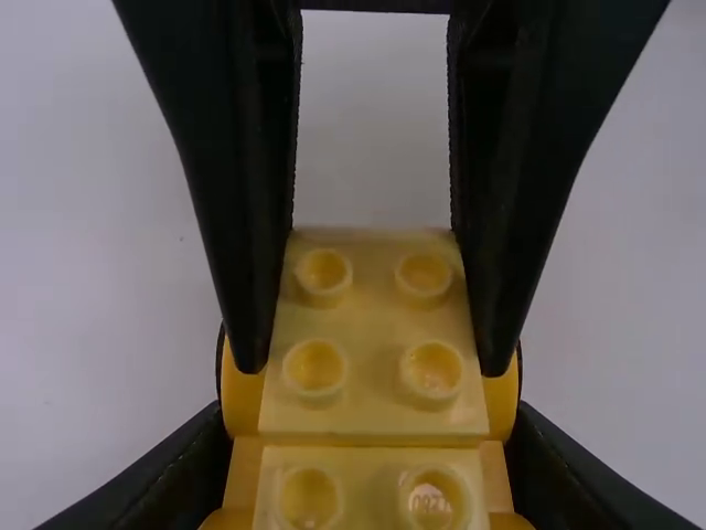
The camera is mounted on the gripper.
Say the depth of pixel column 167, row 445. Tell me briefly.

Pixel column 167, row 445 sits about 70 mm away.

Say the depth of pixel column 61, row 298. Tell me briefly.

Pixel column 61, row 298 sits about 122 mm away.

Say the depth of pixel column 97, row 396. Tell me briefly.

Pixel column 97, row 396 sits about 106 mm away.

